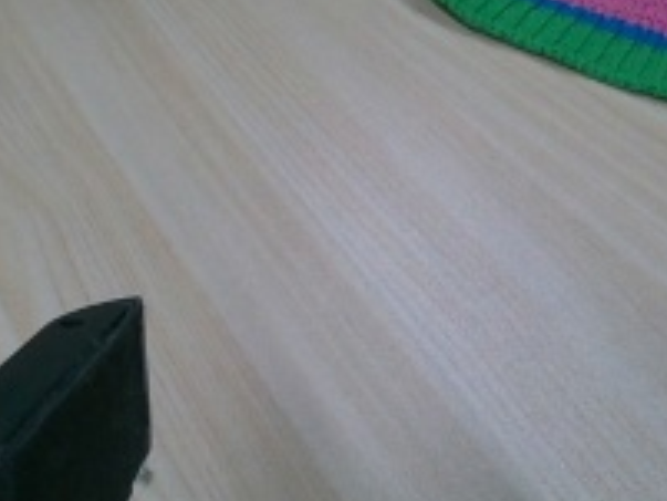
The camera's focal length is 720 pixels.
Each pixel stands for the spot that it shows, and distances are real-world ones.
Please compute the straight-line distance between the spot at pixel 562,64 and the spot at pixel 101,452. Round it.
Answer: ~16 cm
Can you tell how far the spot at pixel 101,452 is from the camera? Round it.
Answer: ~8 cm
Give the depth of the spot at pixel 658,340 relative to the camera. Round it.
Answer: ~15 cm
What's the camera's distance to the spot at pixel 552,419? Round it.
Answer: ~14 cm
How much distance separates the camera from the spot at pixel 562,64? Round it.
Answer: ~20 cm
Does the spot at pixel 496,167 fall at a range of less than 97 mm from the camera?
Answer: no
